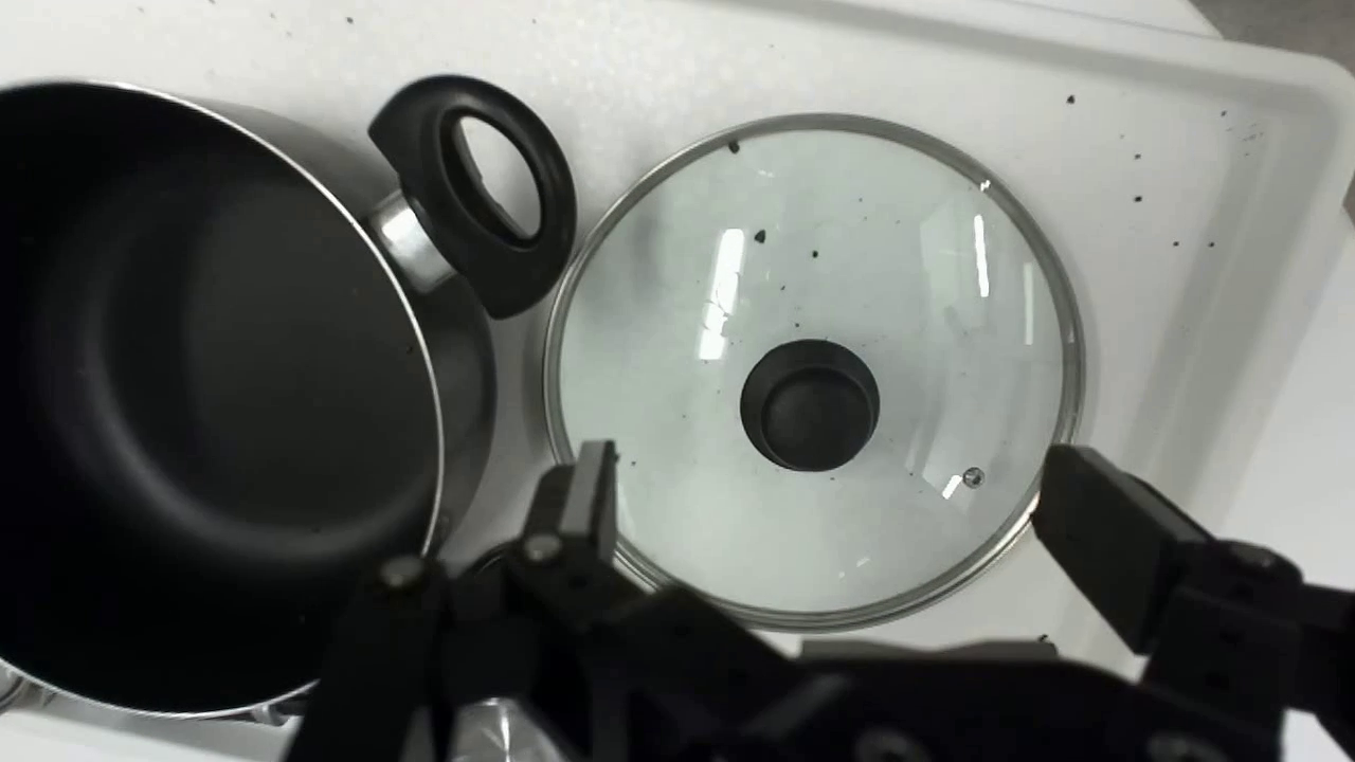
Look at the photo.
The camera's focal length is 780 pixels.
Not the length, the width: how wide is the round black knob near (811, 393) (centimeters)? 6.2 centimeters
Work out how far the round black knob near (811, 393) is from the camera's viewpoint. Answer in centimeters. 34.7 centimeters
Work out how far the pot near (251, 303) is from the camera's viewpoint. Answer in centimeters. 39.5 centimeters
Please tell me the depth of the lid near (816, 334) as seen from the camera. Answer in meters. 0.367 meters
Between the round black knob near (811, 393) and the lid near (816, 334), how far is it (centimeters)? 3.5 centimeters
